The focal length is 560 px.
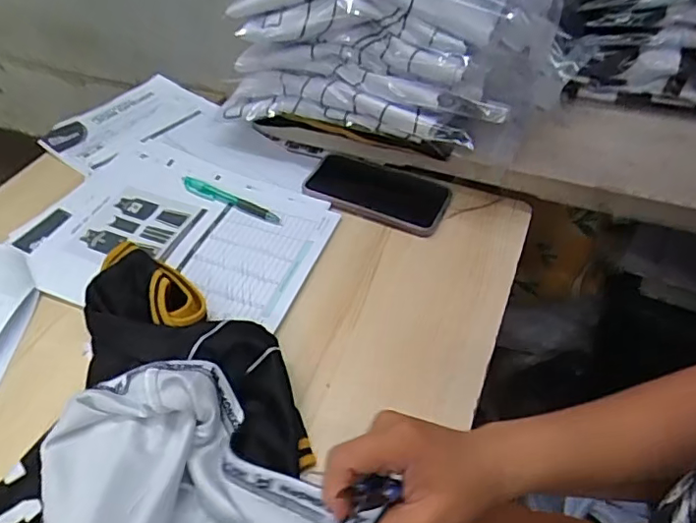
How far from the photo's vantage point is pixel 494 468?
1.110ft

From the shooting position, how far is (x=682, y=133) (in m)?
0.648

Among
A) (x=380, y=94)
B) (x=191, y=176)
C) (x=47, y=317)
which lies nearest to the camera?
(x=47, y=317)

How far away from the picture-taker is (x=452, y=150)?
609 mm

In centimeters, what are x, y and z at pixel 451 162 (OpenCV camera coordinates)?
(11.8, -11.3, 63.3)

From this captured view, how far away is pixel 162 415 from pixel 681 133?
63.7cm

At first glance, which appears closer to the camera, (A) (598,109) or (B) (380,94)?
(B) (380,94)

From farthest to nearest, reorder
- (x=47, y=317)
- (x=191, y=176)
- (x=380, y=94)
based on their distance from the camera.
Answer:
(x=191, y=176)
(x=380, y=94)
(x=47, y=317)

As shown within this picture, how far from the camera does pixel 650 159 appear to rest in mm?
634

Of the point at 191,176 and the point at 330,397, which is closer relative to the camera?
the point at 330,397

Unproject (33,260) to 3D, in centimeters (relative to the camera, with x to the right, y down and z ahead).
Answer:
(-32.4, -0.2, 57.3)

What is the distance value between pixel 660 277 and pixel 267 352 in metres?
0.634

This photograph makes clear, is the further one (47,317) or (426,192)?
(426,192)

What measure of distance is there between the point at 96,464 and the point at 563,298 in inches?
29.31

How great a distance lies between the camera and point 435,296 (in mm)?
567

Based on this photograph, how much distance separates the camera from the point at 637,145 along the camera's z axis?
65.4 centimetres

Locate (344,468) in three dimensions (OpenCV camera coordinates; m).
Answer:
(-0.002, 0.111, 0.297)

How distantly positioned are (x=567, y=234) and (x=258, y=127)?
0.513m

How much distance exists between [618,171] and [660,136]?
0.297ft

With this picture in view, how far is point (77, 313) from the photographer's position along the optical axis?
544mm

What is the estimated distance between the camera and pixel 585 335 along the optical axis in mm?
981

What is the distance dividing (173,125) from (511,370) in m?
0.711

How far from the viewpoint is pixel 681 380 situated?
398mm
